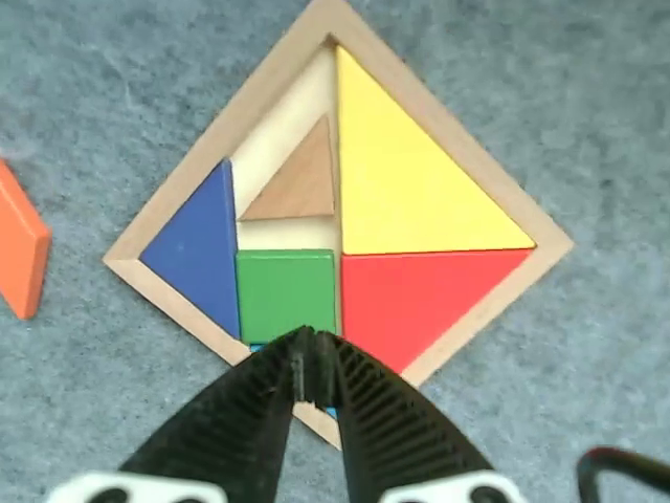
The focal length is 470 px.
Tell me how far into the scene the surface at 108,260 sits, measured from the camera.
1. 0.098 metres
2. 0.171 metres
2
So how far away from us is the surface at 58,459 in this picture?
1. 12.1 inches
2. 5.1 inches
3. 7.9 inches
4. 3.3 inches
3
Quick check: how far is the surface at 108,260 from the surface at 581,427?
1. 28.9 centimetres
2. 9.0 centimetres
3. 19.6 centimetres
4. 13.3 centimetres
3
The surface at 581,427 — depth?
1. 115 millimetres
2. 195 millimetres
2
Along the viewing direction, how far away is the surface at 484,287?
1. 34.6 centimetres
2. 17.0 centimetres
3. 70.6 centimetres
2
